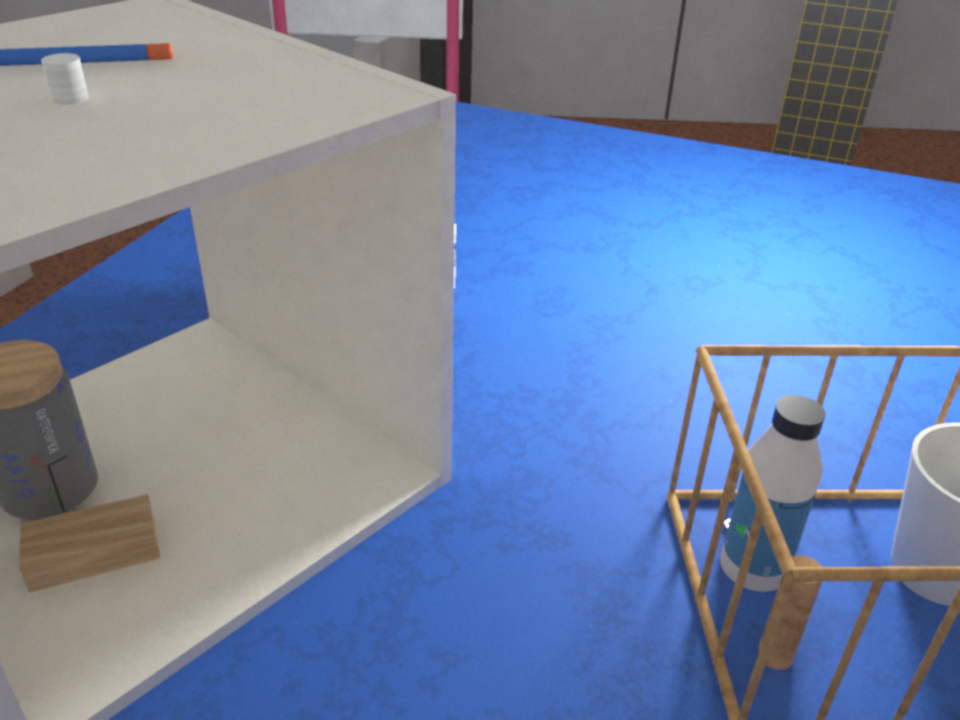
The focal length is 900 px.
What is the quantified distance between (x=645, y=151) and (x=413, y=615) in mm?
854

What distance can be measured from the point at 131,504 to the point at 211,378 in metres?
0.18

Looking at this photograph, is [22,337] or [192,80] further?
[22,337]

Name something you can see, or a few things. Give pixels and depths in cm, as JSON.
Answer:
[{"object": "bottle", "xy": [784, 486], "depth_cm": 56.6}]

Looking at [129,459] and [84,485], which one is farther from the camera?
[129,459]

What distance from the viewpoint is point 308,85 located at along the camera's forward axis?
0.54 meters

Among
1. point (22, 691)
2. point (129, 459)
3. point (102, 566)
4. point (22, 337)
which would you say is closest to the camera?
point (22, 691)

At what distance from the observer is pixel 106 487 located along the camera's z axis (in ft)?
2.21

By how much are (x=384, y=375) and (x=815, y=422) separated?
313 millimetres

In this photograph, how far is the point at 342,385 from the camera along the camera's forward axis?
29.15 inches

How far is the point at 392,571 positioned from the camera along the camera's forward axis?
2.062ft

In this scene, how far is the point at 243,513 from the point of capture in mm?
655

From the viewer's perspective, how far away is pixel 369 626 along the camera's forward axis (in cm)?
59.0

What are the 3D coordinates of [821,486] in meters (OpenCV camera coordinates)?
(0.271, 0.100, 0.711)

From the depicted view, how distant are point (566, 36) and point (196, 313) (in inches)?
102.52

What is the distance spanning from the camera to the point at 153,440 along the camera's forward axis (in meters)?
0.72

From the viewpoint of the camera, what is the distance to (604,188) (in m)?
1.16

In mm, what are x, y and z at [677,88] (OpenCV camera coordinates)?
(721, -991, 3272)
